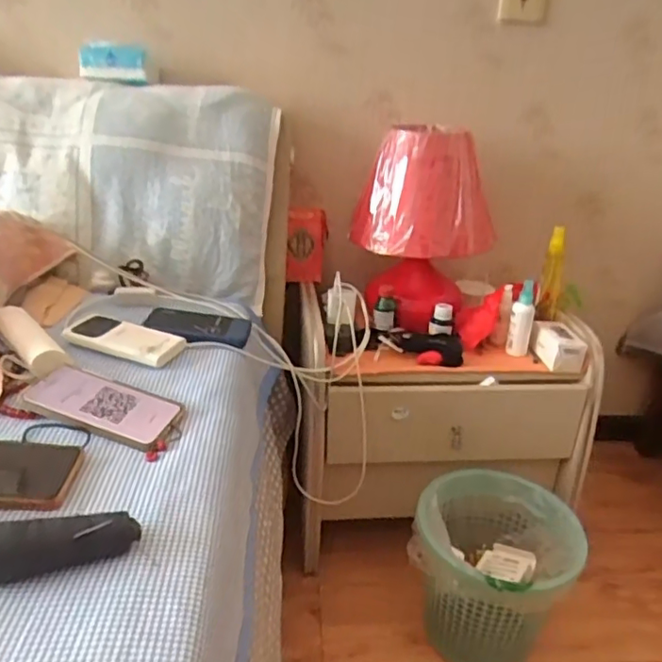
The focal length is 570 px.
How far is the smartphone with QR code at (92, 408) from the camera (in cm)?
63.1
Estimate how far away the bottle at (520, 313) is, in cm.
100.7
